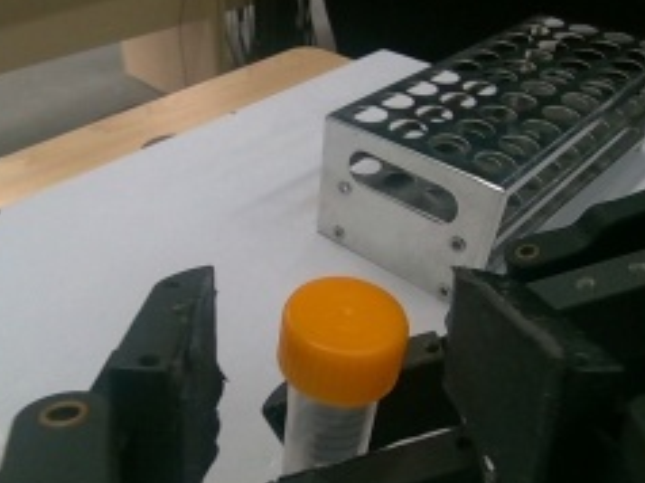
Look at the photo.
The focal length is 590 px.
Input: The perforated metal rack at pixel column 462, row 150 would fall on which page of a book spread, right or left, if the image is printed as-is?
[A] left
[B] right
Output: [B]
Input: To centre the perforated metal rack at pixel column 462, row 150, which direction would be productive to pan, left or right?
[A] right
[B] left
Output: [A]
